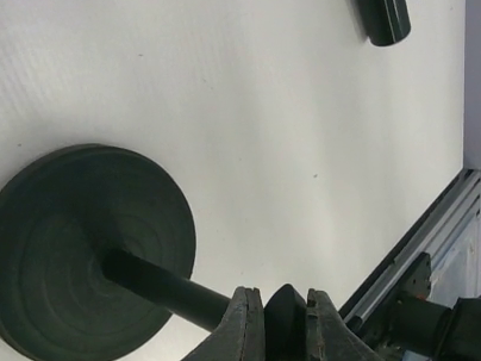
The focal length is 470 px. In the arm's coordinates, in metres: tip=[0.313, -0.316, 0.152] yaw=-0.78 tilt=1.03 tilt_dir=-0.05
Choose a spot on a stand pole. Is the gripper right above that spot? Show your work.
Stand pole: pixel (168, 291)
Spot straight below the gripper: (85, 235)
Offset right in the picture: about 0.005 m
Offset up in the picture: about -0.016 m
Picture right, in the arm's axes = (cos(yaw), sin(yaw)) = (cos(-0.78), sin(-0.78)) = (0.711, -0.703)
Picture up, in the arm's axes = (-sin(yaw), cos(yaw)) = (0.703, 0.711)
Move = offset right * picture right + offset up * picture up = 0.005 * (0.711, -0.703) + (-0.016) * (0.703, 0.711) = (-0.008, -0.015) m
Goal = tip + move = (0.313, -0.316) + (-0.008, -0.015) = (0.305, -0.331) m
Distance to move = sqrt((-0.008)^2 + (-0.015)^2) = 0.017 m
Lined up (within 0.02 m)? 0.017 < 0.02, so yes
